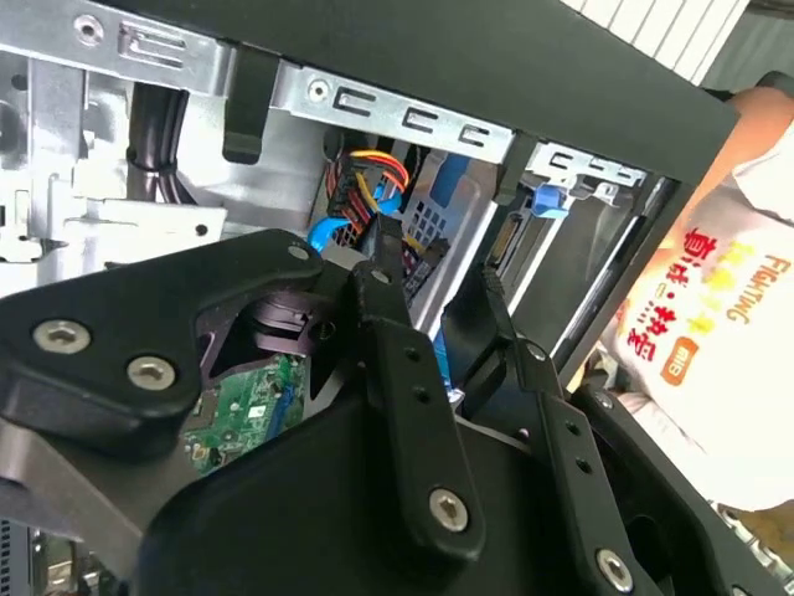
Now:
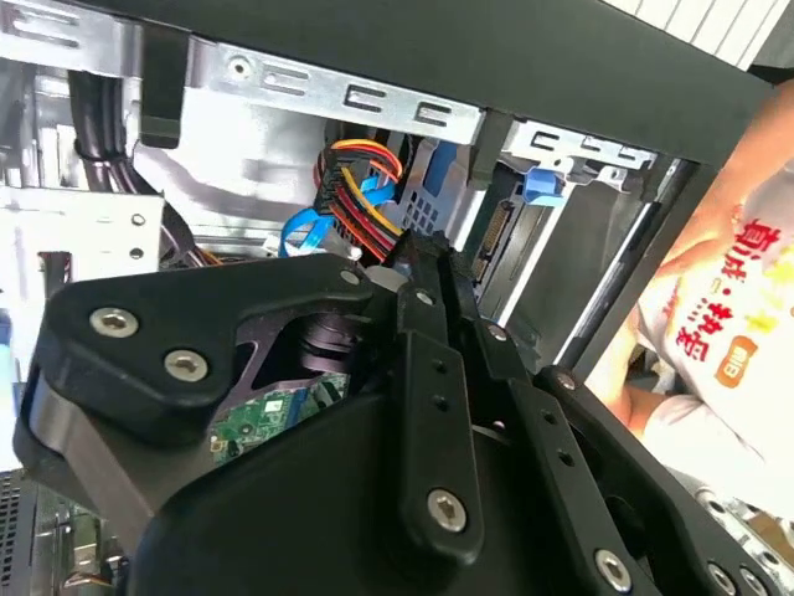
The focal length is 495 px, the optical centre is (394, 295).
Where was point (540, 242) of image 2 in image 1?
[540, 251]
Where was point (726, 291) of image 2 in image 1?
[670, 295]
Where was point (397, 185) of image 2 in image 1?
[403, 194]
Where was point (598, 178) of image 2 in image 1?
[594, 193]
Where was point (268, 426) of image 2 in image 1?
[250, 432]
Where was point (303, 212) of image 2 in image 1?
[325, 220]
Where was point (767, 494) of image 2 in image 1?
[711, 484]
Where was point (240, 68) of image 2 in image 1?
[319, 91]
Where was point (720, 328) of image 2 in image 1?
[665, 330]
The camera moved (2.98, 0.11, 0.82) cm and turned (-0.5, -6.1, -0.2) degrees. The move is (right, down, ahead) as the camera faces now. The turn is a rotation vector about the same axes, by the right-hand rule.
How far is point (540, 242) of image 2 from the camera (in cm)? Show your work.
Same point in image 1: (540, 251)
Lens distortion: small
Corrected for the turn = (540, 251) rotated by (0.5, 6.1, 0.2) degrees = (600, 245)
Shift in x = 600 − 540 = 60 px
Pixels from centre = 600 − 394 = 206 px
Depth = (focal length × move right − pixels from centre × move ahead) / shift = (495 × 2.98 − 206 × 0.82) / 60 = (1475.1 − 168.92) / 60 = 1306.18 / 60 = 21.8 cm
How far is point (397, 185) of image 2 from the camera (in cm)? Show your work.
Same point in image 1: (403, 194)
Lens distortion: small
Corrected for the turn = (403, 194) rotated by (0.5, 6.1, 0.2) degrees = (456, 189)
Shift in x = 456 − 397 = 59 px
Pixels from centre = 456 − 394 = 62 px
Depth = (focal length × move right − pixels from centre × move ahead) / shift = (495 × 2.98 − 62 × 0.82) / 59 = (1475.1 − 50.84) / 59 = 1424.26 / 59 = 24.1 cm
